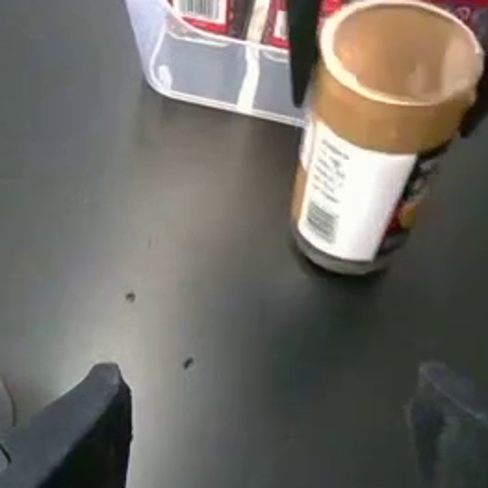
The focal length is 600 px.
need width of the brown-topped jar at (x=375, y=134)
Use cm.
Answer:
5.2 cm.
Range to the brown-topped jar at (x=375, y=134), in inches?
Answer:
8.2 in.
